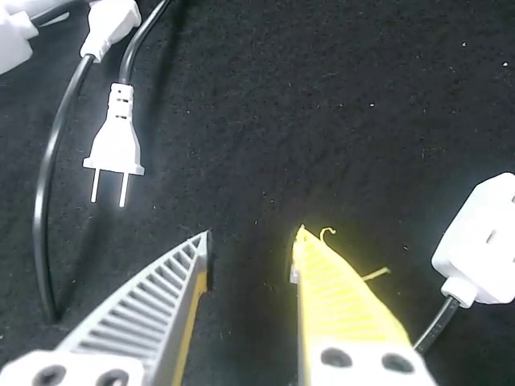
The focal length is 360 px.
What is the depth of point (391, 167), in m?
0.170
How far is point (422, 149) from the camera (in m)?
0.173
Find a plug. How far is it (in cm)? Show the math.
Position in the image: (475, 253)
Edges: (473, 190), (473, 301)
Size in pixels = 301 - 190 = 111 px
Physical size ~ 4.6 cm
Depth = focal length * physical size / size in pixels = 360 * 4.6 / 111 = 14.9 cm
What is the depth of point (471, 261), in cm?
14.2
